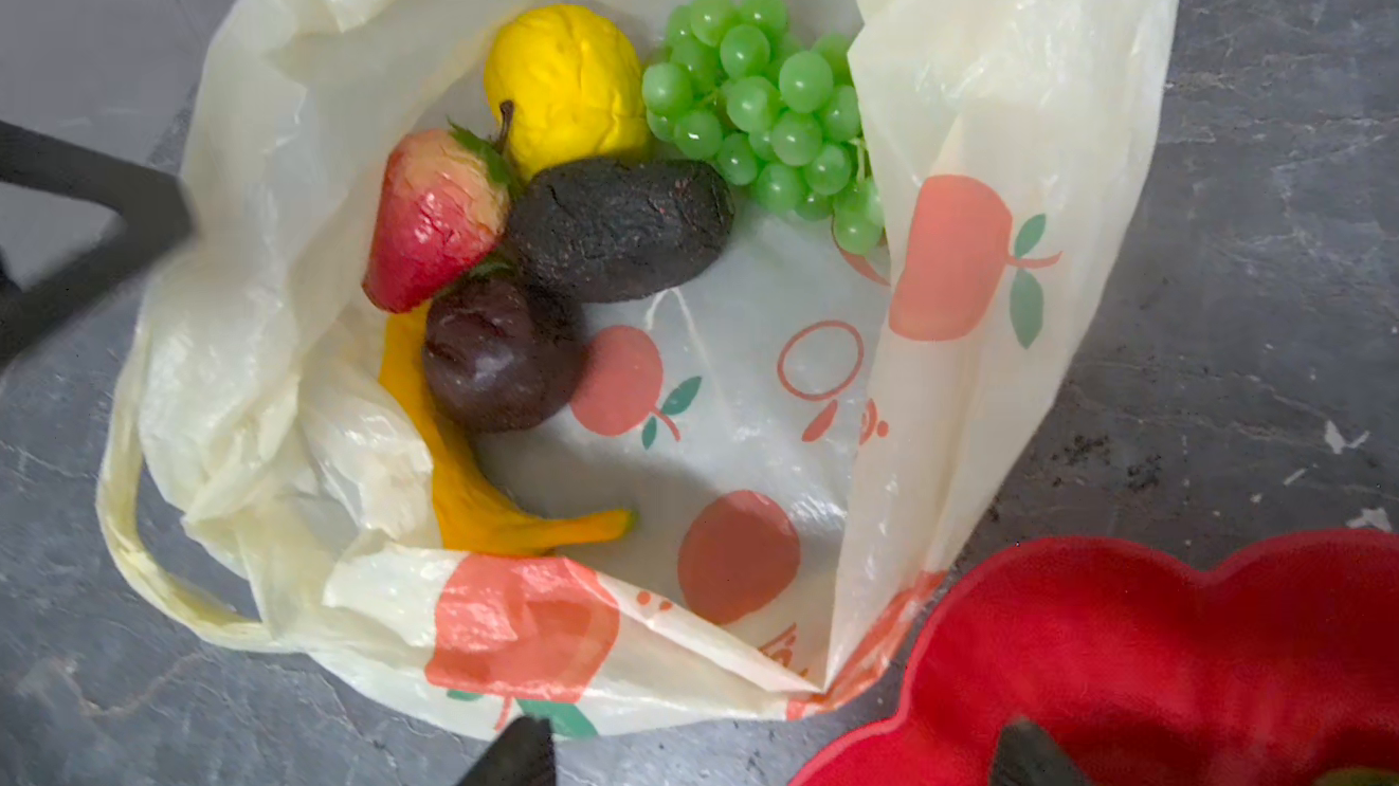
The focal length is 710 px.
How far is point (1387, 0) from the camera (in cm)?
25.9
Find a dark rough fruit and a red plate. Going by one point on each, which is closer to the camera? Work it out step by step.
Dark rough fruit: at (617, 231), depth ~ 26.8 cm
Red plate: at (1350, 650), depth ~ 19.0 cm
Depths: 19.0 < 26.8
Answer: red plate
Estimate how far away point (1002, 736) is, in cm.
8.9
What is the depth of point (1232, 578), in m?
0.185
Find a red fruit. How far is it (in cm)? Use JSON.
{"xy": [440, 222], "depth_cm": 26.6}
